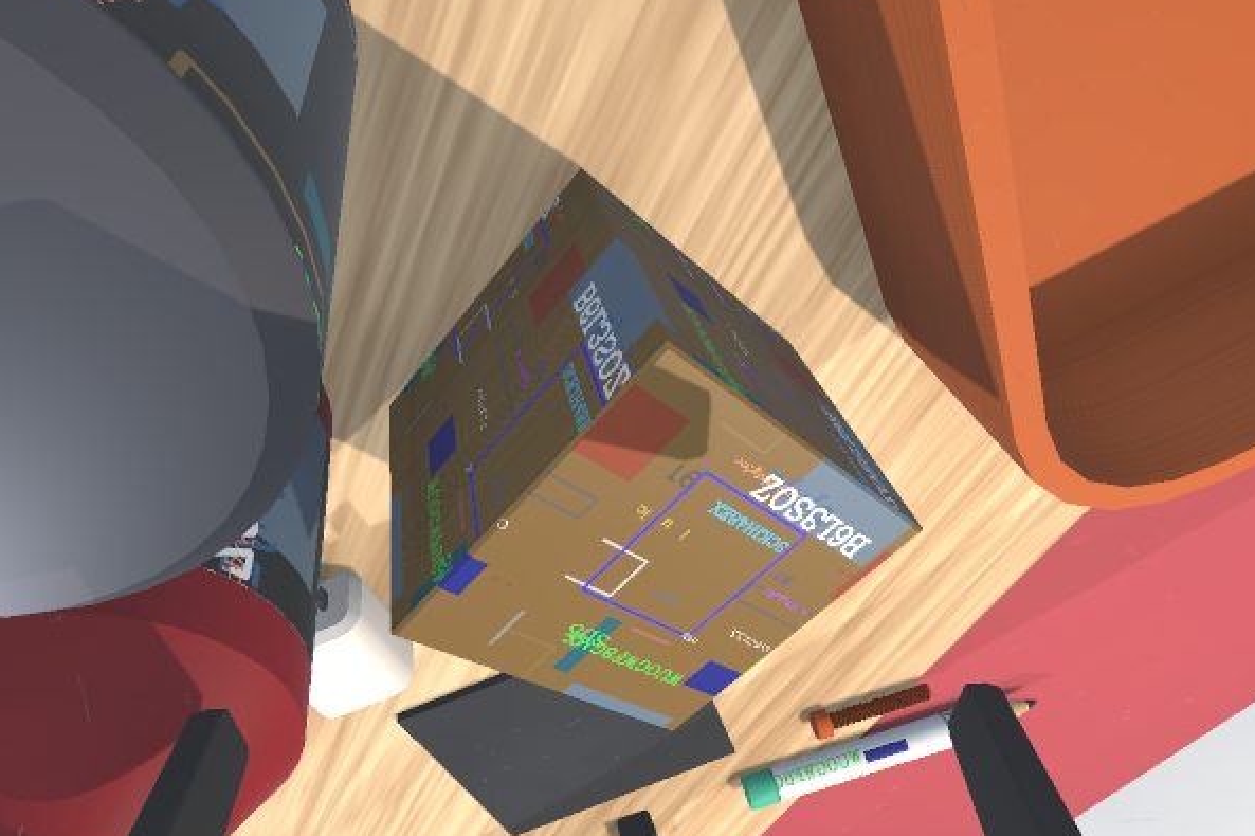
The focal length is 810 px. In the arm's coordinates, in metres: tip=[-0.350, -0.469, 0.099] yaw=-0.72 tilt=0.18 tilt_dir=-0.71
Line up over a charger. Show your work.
Charger: at (354, 650)
Spot straight below the gripper: (562, 533)
Error right in the image ≈ -0.057 m
Error up in the image ≈ -0.087 m
Image right, in the arm's axes = (cos(yaw), sin(yaw)) = (cos(-0.72), sin(-0.72)) = (0.752, -0.659)
Image up, in the arm's axes = (-sin(yaw), cos(yaw)) = (0.659, 0.752)
Move = error right × image right + error up × image up = -0.057 × (0.752, -0.659) + (-0.087) × (0.659, 0.752) = (-0.100, -0.028) m
New position = tip + move = (-0.350, -0.469) + (-0.100, -0.028) = (-0.450, -0.497) m
Length of the move = √((-0.100)² + (-0.028)²) = 0.104 m
Lined up to begin with (within 0.02 m)? 0.104 ≥ 0.02, so no
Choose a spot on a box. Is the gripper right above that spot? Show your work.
Box: at (623, 475)
Spot straight below the gripper: (562, 533)
Error right in the image ≈ 0.012 m
Error up in the image ≈ 0.012 m
Image right, in the arm's axes = (cos(yaw), sin(yaw)) = (cos(-0.72), sin(-0.72)) = (0.752, -0.659)
Image up, in the arm's axes = (-sin(yaw), cos(yaw)) = (0.659, 0.752)
Move = error right × image right + error up × image up = 0.012 × (0.752, -0.659) + 0.012 × (0.659, 0.752) = (0.017, 0.001) m
New position = tip + move = (-0.350, -0.469) + (0.017, 0.001) = (-0.333, -0.468) m
Length of the move = √(0.017² + 0.001²) = 0.017 m
Lined up (within 0.02 m)? 0.017 < 0.02, so yes
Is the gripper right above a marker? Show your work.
Marker: at (853, 758)
Spot straight below the gripper: (562, 533)
Error right in the image ≈ 0.135 m
Error up in the image ≈ -0.238 m
Image right, in the arm's axes = (cos(yaw), sin(yaw)) = (cos(-0.72), sin(-0.72)) = (0.752, -0.659)
Image up, in the arm's axes = (-sin(yaw), cos(yaw)) = (0.659, 0.752)
Move = error right × image right + error up × image up = 0.135 × (0.752, -0.659) + (-0.238) × (0.659, 0.752) = (-0.055, -0.268) m
New position = tip + move = (-0.350, -0.469) + (-0.055, -0.268) = (-0.405, -0.737) m
Length of the move = √((-0.055)² + (-0.268)²) = 0.274 m
Lined up (within 0.02 m)? 0.274 ≥ 0.02, so no
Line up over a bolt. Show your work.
Bolt: at (866, 710)
Spot straight below the gripper: (562, 533)
Error right in the image ≈ 0.137 m
Error up in the image ≈ -0.205 m
Image right, in the arm's axes = (cos(yaw), sin(yaw)) = (cos(-0.72), sin(-0.72)) = (0.752, -0.659)
Image up, in the arm's axes = (-sin(yaw), cos(yaw)) = (0.659, 0.752)
Move = error right × image right + error up × image up = 0.137 × (0.752, -0.659) + (-0.205) × (0.659, 0.752) = (-0.032, -0.244) m
New position = tip + move = (-0.350, -0.469) + (-0.032, -0.244) = (-0.382, -0.713) m
Length of the move = √((-0.032)² + (-0.244)²) = 0.246 m
Lined up to begin with (within 0.02 m)? 0.246 ≥ 0.02, so no
